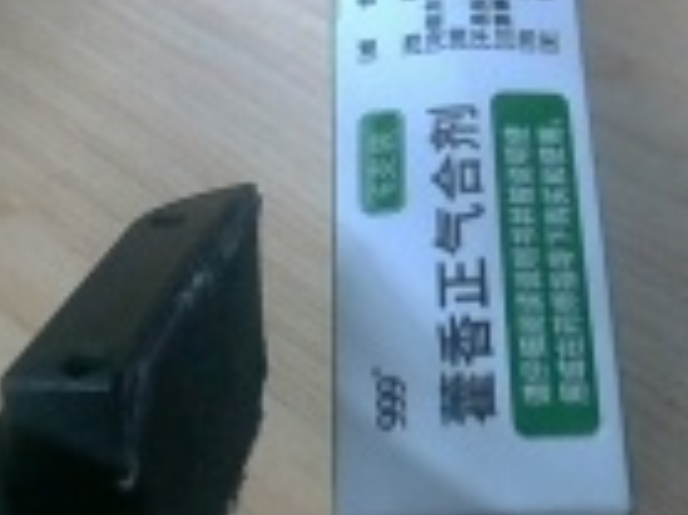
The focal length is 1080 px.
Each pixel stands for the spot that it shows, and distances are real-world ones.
How far do you reckon the point at column 467, row 398 is from the point at column 111, row 220?
=> 13.0 cm
Q: distance between the point at column 160, row 175 and the point at column 51, row 106?
=> 2.9 cm
nearer the camera? the point at column 51, row 106 or the point at column 264, row 448
=> the point at column 264, row 448
Measure the point at column 606, row 131 to the point at column 264, row 448, straight line.
=> 9.0 cm
is the point at column 606, row 131 nearer to camera compared to the point at column 403, row 66
=> no
Distance of the point at column 160, row 175 from the lens?
=> 21.9 cm
